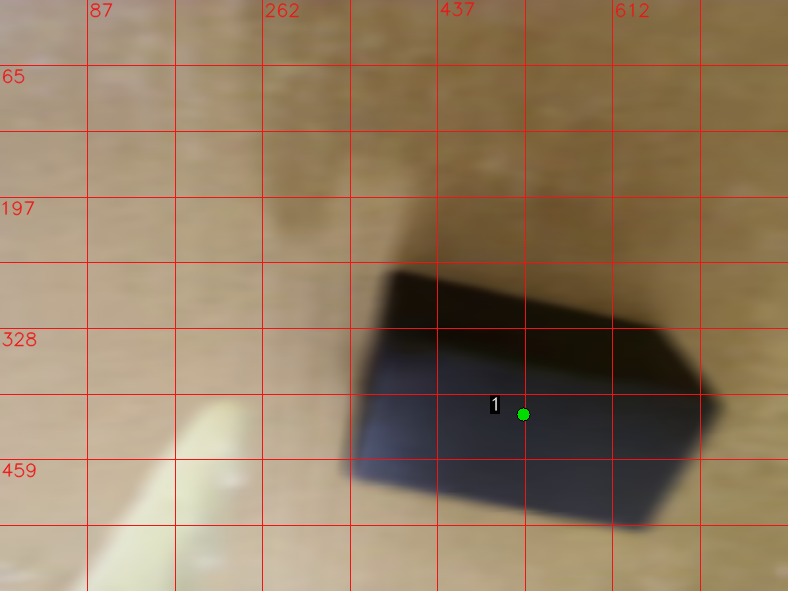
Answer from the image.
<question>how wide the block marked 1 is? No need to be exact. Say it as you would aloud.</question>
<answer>two centimetres</answer>
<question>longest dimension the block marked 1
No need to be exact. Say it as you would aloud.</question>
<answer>three centimetres</answer>
